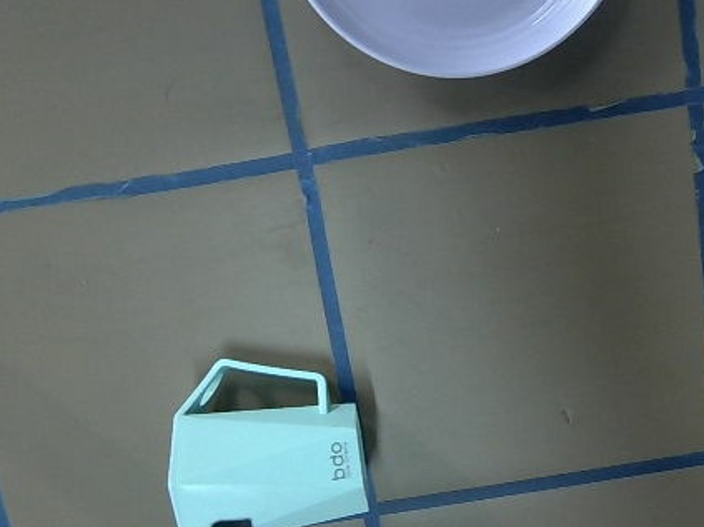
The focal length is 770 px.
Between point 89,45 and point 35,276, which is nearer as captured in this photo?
point 89,45

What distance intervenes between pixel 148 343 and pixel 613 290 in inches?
11.72

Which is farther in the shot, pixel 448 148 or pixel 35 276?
pixel 35 276

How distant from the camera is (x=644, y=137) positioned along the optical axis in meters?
0.458

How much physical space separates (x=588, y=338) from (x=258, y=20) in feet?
0.929

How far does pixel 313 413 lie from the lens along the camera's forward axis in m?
0.472

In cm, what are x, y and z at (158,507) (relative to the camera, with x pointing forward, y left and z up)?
(52.9, 12.8, -16.3)

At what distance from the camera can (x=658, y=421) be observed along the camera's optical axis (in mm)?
497

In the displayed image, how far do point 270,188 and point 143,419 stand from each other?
17.4 centimetres

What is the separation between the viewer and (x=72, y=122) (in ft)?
1.571

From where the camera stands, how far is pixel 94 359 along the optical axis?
0.510m

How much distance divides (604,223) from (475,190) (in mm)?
85

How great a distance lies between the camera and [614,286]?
480 mm

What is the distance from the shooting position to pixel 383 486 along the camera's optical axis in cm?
51.8

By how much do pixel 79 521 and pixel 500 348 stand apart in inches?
11.92

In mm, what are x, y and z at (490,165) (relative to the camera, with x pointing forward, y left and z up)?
(468, -85, 60)

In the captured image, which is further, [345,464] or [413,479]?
[413,479]

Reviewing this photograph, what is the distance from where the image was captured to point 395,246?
19.01 inches

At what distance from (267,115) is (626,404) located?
0.970 ft

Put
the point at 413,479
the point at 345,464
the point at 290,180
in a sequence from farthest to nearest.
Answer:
the point at 413,479 > the point at 290,180 > the point at 345,464

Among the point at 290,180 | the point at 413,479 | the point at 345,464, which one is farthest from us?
the point at 413,479

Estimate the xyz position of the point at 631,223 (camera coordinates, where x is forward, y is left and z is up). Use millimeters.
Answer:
(470, -175, 25)

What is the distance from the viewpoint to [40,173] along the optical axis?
487 mm
